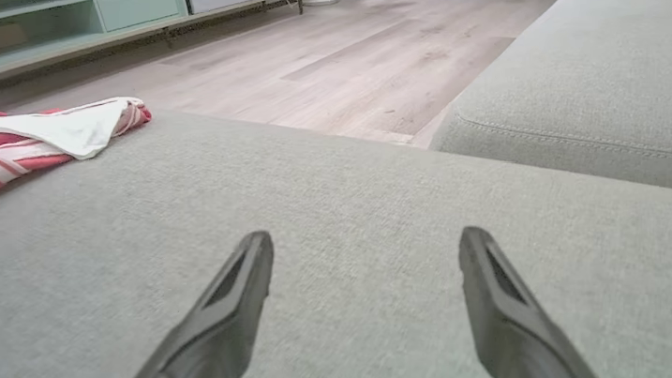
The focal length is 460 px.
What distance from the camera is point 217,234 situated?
0.278 metres

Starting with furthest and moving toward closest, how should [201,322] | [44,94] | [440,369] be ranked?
[44,94] > [440,369] > [201,322]

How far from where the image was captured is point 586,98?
1.666 ft

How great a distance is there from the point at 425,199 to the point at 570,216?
0.288ft

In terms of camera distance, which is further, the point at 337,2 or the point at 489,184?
the point at 337,2

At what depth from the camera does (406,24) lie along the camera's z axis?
8.346ft

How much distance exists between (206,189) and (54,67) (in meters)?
2.334

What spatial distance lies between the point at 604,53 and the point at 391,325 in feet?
1.885

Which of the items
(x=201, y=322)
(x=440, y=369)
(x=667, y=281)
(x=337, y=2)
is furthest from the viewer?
(x=337, y=2)

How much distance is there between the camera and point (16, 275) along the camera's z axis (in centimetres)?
26.6

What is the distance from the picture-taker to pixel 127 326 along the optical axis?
22.1 centimetres

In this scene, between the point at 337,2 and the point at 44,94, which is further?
the point at 337,2

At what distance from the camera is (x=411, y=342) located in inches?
7.63

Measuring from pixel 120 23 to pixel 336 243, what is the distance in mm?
2187

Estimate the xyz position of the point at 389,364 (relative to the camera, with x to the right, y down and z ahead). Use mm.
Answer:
(22, 72, 186)

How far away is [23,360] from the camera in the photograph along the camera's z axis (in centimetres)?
21.1

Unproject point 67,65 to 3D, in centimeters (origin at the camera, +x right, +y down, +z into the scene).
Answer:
(-128.3, -59.2, 228.9)

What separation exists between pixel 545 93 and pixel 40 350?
0.532m

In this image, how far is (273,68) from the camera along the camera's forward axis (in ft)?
6.583

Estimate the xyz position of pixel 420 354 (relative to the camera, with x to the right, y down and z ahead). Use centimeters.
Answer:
(3.5, 6.9, 18.8)

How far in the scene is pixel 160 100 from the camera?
1752 millimetres

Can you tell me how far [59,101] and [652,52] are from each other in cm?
195.0

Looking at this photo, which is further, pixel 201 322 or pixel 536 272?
pixel 536 272
